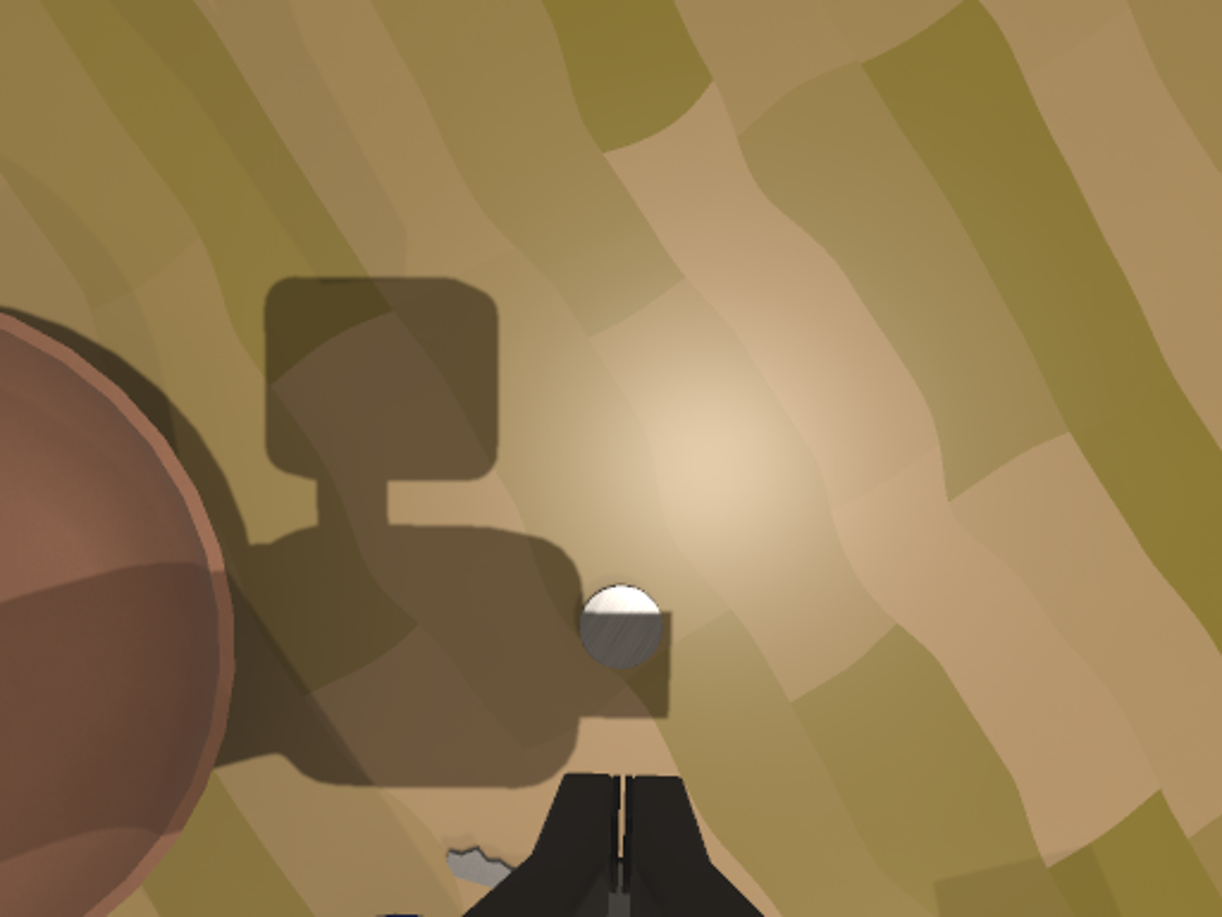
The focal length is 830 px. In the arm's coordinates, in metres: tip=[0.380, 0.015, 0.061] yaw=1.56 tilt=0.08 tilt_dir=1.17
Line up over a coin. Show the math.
Coin: pixel (621, 626)
Going straight down, the gripper lands at: (605, 674)
Gap right in the picture: about 0.004 m
Gap up in the picture: about 0.012 m
Picture right, in the arm's axes = (cos(yaw), sin(yaw)) = (cos(1.56), sin(1.56)) = (0.011, 1.000)
Picture up, in the arm's axes = (-sin(yaw), cos(yaw)) = (-1.000, 0.011)
Move = gap right * picture right + gap up * picture up = 0.004 * (0.011, 1.000) + 0.012 * (-1.000, 0.011) = (-0.012, 0.004) m
Target = tip + move = (0.380, 0.015) + (-0.012, 0.004) = (0.368, 0.019) m
Length of the move = sqrt((-0.012)^2 + 0.004^2) = 0.013 m
Lined up already (within 0.02 m)? 0.013 < 0.02, so yes
